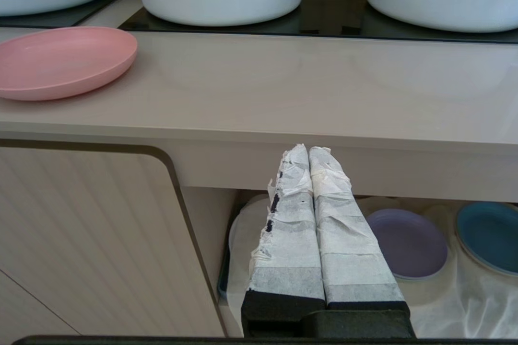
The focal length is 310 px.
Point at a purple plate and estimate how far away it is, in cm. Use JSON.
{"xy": [409, 243], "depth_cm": 72.2}
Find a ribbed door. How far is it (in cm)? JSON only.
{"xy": [80, 239], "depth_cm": 49.2}
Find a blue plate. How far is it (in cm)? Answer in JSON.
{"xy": [502, 237], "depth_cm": 72.6}
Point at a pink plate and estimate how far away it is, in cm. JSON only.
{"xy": [53, 61], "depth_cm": 44.7}
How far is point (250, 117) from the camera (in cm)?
35.5
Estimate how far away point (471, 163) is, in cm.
35.4
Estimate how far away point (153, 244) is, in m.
0.489
